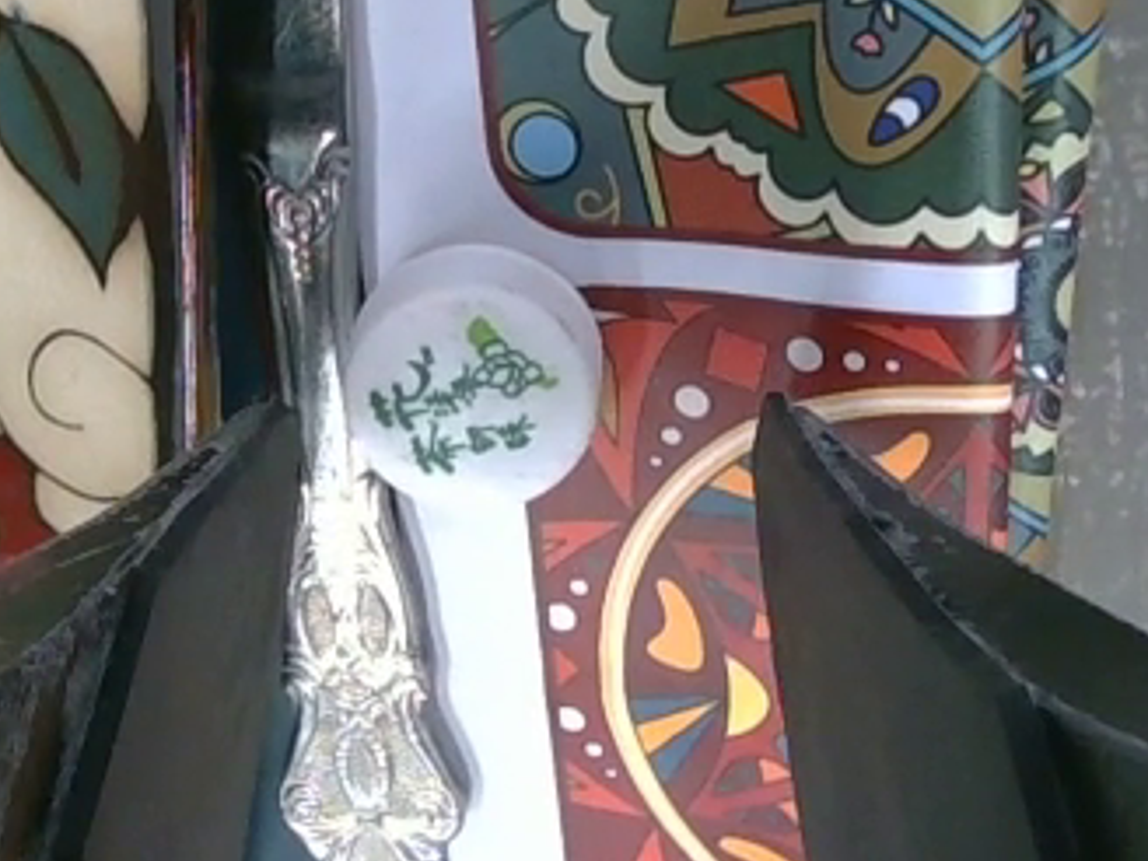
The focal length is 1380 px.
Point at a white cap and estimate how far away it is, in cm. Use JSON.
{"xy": [470, 379], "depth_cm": 15.5}
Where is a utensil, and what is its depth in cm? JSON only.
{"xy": [369, 792], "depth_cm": 19.0}
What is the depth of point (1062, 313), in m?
0.154
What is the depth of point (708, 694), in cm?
17.5
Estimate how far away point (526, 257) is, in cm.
16.0
